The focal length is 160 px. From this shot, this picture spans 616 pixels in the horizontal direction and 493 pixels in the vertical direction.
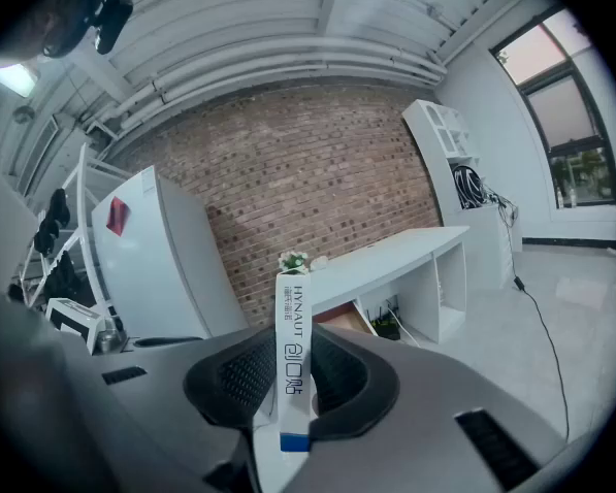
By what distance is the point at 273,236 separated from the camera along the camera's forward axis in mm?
1133

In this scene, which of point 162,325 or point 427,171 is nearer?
point 162,325

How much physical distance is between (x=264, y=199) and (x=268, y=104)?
87.8 cm

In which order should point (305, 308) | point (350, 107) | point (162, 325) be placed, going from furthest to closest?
1. point (350, 107)
2. point (162, 325)
3. point (305, 308)

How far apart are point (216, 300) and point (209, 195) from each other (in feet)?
2.549

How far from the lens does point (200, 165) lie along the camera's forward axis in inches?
39.00

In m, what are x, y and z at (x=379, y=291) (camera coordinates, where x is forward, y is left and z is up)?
(1.204, -0.586, -0.367)

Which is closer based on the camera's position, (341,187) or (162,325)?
(162,325)

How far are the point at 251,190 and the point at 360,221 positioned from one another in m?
0.891

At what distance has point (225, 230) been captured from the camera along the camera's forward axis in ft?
3.496

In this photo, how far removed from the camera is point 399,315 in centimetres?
124.7

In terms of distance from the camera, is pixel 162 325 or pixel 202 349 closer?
pixel 202 349

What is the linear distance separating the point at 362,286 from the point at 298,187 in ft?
2.816

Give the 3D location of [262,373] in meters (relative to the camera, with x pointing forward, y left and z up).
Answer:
(0.075, 0.026, -0.076)

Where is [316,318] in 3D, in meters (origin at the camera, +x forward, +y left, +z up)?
(0.753, -0.044, -0.364)

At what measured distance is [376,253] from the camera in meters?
0.964

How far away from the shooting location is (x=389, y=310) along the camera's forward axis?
125.2 cm

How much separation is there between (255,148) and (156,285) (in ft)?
3.682

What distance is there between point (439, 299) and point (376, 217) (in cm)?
78.2

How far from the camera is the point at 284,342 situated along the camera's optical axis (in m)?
0.090

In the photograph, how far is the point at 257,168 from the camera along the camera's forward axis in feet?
3.529

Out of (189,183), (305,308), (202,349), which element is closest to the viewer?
(202,349)

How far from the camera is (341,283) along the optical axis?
709 millimetres
